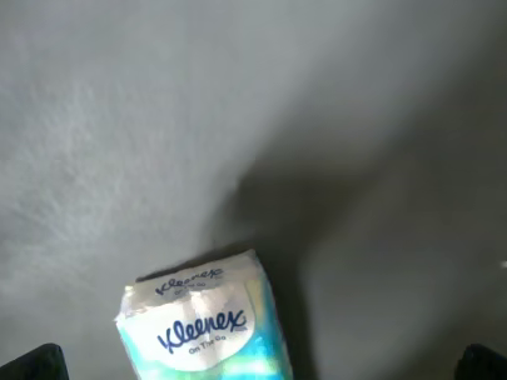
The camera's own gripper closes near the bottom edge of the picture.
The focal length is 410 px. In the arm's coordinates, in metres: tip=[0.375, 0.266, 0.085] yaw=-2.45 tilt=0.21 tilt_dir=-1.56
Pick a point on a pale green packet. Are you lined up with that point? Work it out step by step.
Pale green packet: pixel (198, 326)
Spot straight below the gripper: (239, 294)
Error right in the image ≈ -0.014 m
Error up in the image ≈ -0.009 m
Image right, in the arm's axes = (cos(yaw), sin(yaw)) = (cos(-2.45), sin(-2.45)) = (-0.770, -0.638)
Image up, in the arm's axes = (-sin(yaw), cos(yaw)) = (0.638, -0.770)
Move = error right * image right + error up * image up = -0.014 * (-0.770, -0.638) + (-0.009) * (0.638, -0.770) = (0.005, 0.016) m
Goal = tip + move = (0.375, 0.266) + (0.005, 0.016) = (0.380, 0.282) m
Distance to move = sqrt(0.005^2 + 0.016^2) = 0.017 m
Lined up (within 0.02 m)? 0.017 < 0.02, so yes
